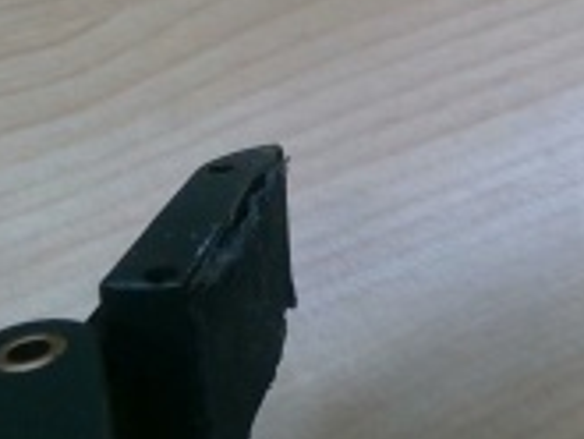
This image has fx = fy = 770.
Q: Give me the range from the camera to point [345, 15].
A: 0.163 m.
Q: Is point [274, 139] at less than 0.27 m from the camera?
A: Yes.
